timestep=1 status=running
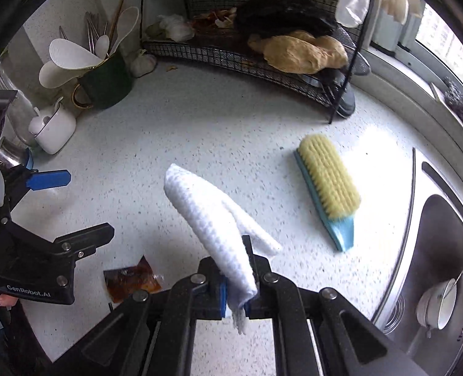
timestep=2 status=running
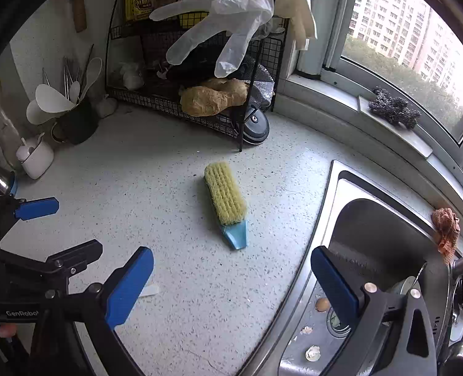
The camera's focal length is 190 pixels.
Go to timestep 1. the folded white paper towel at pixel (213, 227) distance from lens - 8.4 centimetres.
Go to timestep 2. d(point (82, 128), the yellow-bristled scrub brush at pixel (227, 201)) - 35.3 centimetres.
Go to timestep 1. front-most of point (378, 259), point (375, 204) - Point (378, 259).
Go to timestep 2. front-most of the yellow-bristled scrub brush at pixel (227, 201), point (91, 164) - The yellow-bristled scrub brush at pixel (227, 201).
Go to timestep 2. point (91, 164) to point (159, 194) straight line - 17.3 centimetres.
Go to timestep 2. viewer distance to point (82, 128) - 29.2 centimetres.
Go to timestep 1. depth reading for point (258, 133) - 21.1 centimetres.
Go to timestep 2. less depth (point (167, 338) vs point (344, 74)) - Point (167, 338).
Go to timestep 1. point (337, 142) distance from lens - 19.9 centimetres.
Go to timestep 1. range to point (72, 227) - 18.3 centimetres.
